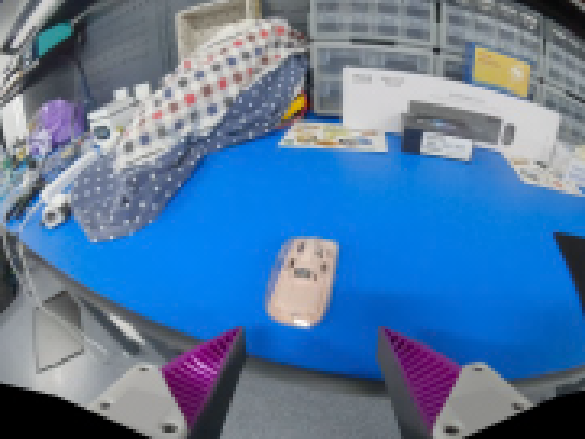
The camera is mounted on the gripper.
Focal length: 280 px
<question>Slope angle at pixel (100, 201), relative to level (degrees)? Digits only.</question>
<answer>4</answer>
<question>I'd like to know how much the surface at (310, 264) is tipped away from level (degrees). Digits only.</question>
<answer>2</answer>
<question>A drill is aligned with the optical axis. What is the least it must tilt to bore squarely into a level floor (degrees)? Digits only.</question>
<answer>53</answer>
